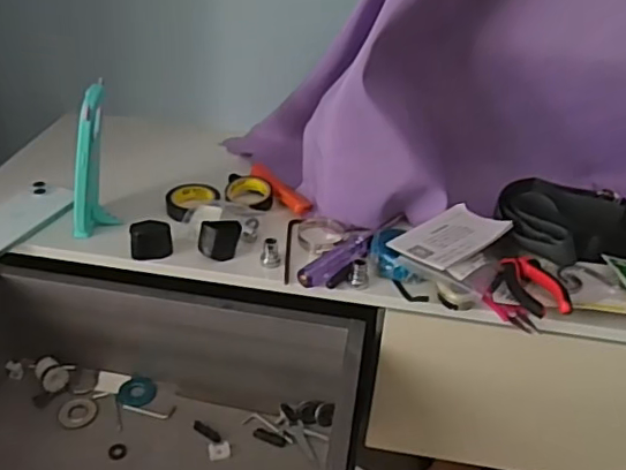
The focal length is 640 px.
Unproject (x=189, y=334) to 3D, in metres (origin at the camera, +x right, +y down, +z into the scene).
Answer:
(-0.148, 0.120, 0.763)

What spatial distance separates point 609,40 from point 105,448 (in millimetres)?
721

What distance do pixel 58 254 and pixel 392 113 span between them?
394 mm

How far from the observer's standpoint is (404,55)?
26.26 inches

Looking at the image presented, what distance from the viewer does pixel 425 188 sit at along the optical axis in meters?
0.725

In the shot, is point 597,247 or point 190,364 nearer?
point 597,247

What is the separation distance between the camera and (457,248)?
2.178ft

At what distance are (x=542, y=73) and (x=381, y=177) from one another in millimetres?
237

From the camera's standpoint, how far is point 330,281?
658 millimetres

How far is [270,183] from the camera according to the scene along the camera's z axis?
0.783m

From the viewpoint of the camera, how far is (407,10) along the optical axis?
622 mm

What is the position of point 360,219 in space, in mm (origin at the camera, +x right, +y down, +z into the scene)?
(54, -18, 740)

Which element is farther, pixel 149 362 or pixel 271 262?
pixel 149 362

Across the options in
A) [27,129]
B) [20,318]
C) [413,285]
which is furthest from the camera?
[27,129]

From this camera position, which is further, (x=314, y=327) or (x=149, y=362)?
(x=149, y=362)

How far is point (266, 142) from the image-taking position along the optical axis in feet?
2.870

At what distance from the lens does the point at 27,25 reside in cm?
94.7

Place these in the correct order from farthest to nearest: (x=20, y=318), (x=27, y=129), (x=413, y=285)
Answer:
(x=27, y=129) → (x=20, y=318) → (x=413, y=285)

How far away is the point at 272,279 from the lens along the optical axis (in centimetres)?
68.4

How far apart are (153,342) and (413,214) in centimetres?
35.2

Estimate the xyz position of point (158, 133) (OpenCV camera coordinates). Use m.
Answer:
(-0.246, -0.162, 1.018)

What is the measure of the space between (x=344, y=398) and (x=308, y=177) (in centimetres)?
27.6

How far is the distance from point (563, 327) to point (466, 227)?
0.469ft
